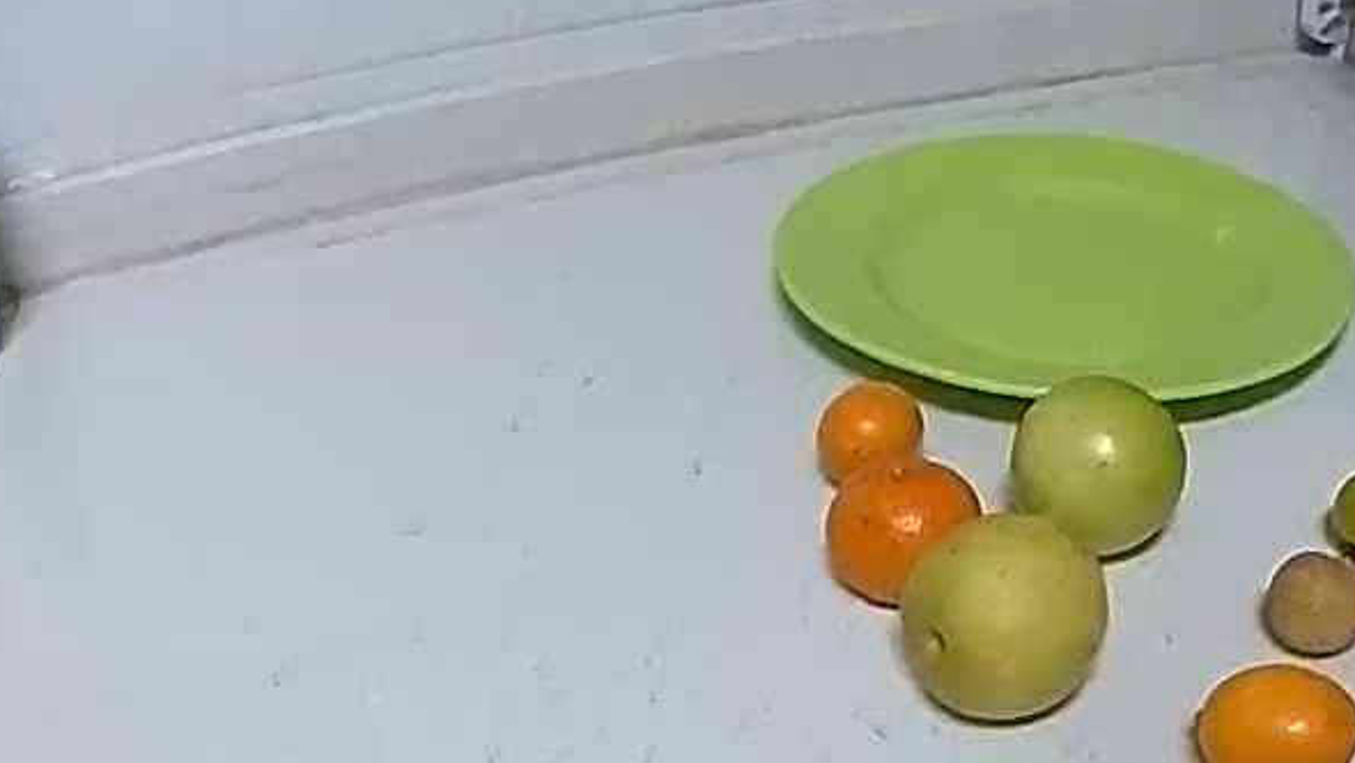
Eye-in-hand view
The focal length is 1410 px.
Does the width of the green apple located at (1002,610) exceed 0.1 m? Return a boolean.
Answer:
False
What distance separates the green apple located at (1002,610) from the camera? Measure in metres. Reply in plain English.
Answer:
In camera coordinates, the green apple located at (1002,610) has a depth of 0.327 m.
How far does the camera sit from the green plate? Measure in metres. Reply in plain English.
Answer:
The distance between the lens and the green plate is 0.549 m.
